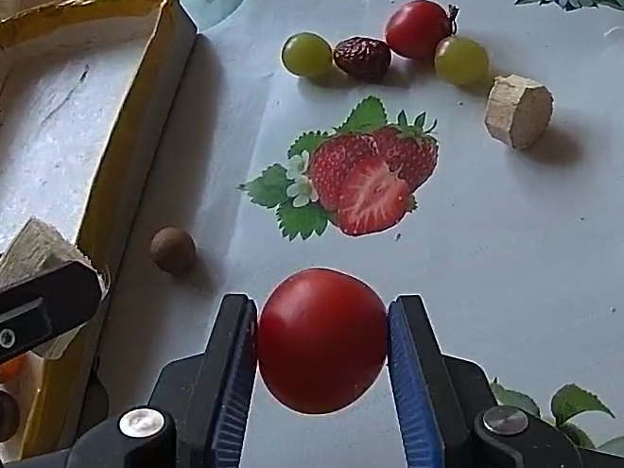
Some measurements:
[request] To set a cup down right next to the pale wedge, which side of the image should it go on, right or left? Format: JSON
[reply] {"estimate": "left"}
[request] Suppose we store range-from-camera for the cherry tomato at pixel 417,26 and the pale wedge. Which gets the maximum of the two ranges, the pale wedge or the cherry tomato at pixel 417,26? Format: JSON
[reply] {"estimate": "the cherry tomato"}
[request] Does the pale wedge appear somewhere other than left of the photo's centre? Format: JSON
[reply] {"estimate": "no"}
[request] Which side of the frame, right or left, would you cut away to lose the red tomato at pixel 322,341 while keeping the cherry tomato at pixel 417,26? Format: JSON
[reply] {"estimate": "left"}
